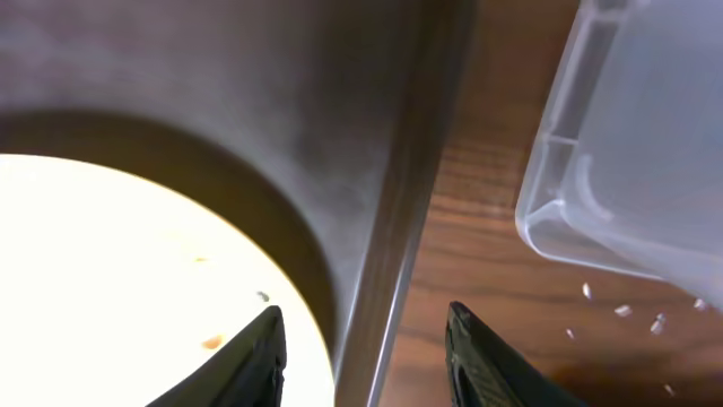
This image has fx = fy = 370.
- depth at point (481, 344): 2.8 inches.
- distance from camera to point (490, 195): 5.9 inches.
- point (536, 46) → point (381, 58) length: 2.3 inches.
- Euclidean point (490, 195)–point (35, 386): 7.7 inches.
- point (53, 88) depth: 4.6 inches.
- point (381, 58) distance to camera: 5.1 inches.
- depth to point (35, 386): 5.6 inches.
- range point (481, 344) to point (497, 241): 3.7 inches.
